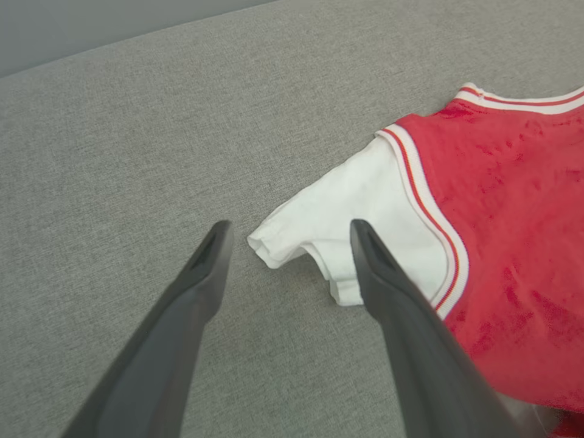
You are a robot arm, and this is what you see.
From the camera's viewpoint, the farther of the surface at [274, 67] and the surface at [241, 174] is the surface at [274, 67].
The range from the camera to the surface at [37, 185] is 0.18m.
Between the surface at [104, 163] and the surface at [99, 345], the one that lies farther from the camera is the surface at [104, 163].
